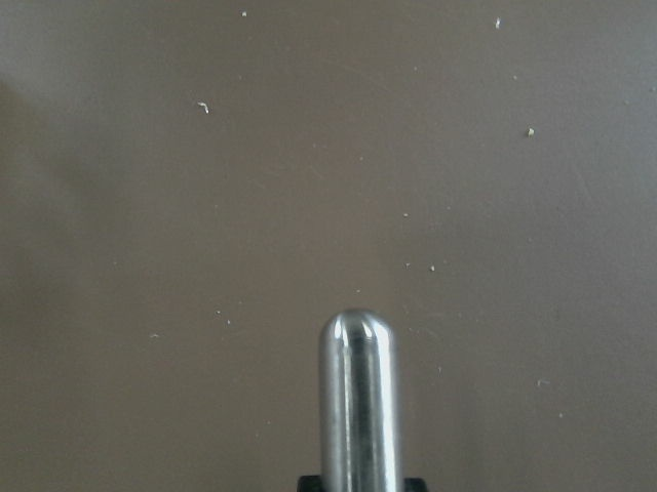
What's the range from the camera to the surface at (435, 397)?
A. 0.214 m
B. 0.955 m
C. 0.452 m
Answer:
A
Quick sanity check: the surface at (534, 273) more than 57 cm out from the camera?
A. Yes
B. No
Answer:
B
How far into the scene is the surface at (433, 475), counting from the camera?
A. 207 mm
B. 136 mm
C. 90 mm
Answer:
A
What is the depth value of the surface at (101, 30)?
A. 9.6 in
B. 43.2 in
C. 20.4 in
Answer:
A
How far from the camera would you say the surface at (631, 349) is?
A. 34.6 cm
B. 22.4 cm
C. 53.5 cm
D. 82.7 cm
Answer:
B
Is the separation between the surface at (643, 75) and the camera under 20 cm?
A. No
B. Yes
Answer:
A
